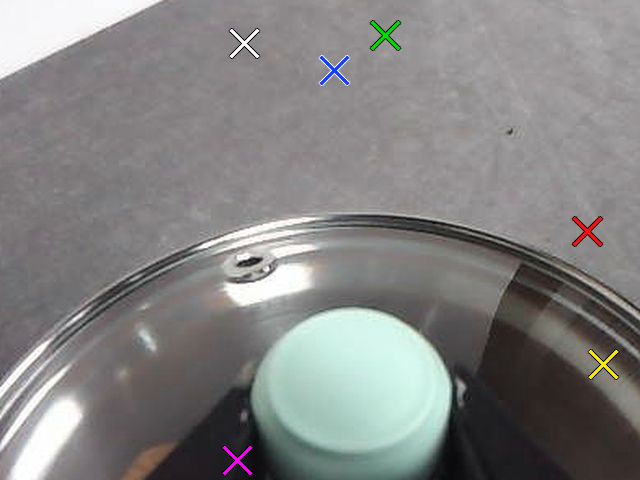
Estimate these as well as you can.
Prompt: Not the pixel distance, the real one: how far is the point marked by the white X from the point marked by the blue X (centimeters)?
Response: 7.2

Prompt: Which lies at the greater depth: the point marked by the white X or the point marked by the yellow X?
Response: point marked by the white X

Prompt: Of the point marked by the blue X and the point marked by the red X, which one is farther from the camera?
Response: point marked by the blue X

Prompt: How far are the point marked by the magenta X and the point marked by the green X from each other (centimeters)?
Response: 46.7

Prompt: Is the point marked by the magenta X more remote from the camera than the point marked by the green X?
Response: No.

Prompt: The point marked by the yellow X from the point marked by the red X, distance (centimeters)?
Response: 22.7

